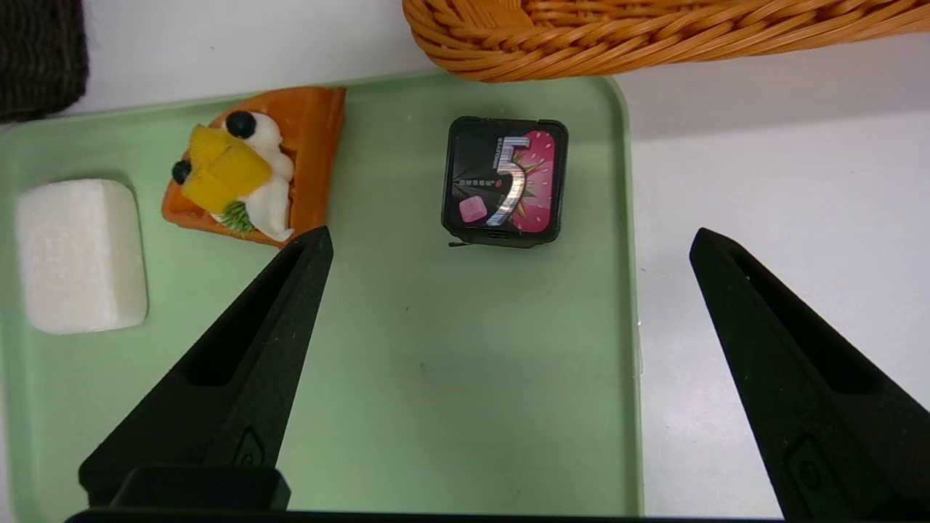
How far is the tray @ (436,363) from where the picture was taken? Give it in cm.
25.7 centimetres
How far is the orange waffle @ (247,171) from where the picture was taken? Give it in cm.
21.3 centimetres
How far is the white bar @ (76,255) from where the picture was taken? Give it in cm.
26.4 centimetres
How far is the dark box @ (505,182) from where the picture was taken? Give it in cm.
16.3 centimetres
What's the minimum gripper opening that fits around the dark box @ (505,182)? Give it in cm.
4.2 centimetres
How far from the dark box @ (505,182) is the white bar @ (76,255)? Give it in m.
0.255 metres
